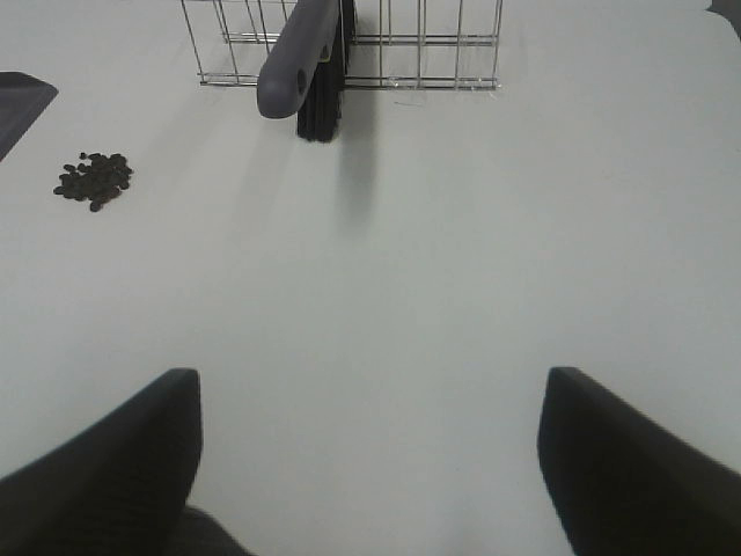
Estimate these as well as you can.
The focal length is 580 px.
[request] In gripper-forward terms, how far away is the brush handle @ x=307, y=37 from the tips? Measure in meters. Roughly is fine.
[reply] Approximately 0.28m.
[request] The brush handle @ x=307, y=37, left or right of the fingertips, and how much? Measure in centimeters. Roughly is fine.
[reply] Approximately 3cm left.
